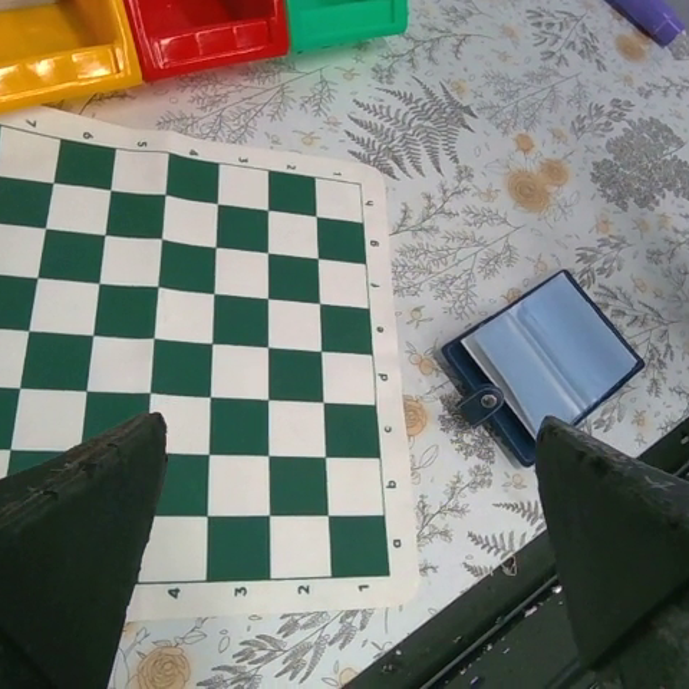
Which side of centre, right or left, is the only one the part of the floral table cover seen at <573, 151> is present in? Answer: Right.
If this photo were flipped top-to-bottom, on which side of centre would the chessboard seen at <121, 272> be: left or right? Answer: Left.
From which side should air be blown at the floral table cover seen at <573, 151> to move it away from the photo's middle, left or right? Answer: Left.
